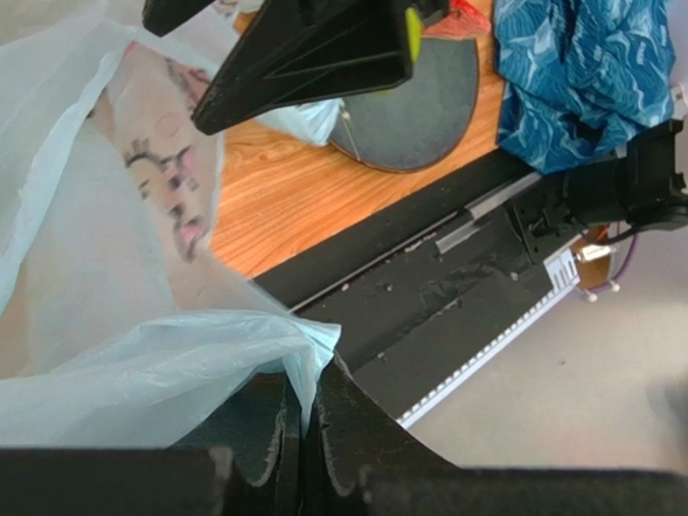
Q1. In this image, is the point at (x=408, y=375) over 1 m away from the camera?
A1. No.

Q2. What's the camera depth reading for the point at (x=573, y=69) in m? Just the number.
A2. 0.621

Q3. distance the point at (x=250, y=222) and the point at (x=672, y=441)
Answer in m. Just the number.
A3. 0.599

